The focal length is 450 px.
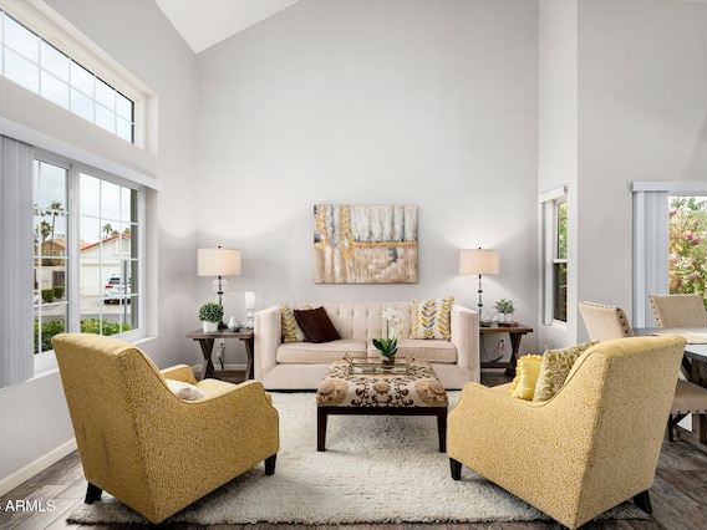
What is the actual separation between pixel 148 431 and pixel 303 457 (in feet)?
3.78

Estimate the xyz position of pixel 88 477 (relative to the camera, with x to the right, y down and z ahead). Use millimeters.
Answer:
(-1289, 1035, 2207)

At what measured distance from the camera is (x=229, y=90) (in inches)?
203

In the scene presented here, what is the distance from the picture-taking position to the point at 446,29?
5.12 meters

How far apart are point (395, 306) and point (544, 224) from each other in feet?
6.41

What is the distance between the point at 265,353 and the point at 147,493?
232 centimetres

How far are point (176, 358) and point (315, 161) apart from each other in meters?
2.62

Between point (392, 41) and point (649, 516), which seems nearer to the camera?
point (649, 516)

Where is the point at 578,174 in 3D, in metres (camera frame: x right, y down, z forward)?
(2.14, -0.86, 4.19)

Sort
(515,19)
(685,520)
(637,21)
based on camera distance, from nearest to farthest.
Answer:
(685,520), (637,21), (515,19)

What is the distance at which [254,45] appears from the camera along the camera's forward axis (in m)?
5.14

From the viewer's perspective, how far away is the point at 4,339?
95.6 inches

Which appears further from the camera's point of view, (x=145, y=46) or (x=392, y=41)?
(x=392, y=41)

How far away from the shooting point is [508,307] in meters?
4.75

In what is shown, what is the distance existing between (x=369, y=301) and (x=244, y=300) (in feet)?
4.67

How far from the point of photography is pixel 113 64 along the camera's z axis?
3533mm

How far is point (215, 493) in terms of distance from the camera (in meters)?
2.30

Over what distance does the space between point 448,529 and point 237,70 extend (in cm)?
498

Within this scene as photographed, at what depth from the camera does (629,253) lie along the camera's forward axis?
4.19 metres

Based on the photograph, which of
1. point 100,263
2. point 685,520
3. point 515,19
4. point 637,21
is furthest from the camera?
point 515,19

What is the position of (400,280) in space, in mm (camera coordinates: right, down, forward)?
(529, 176, 5027)

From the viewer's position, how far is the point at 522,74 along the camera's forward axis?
16.7ft
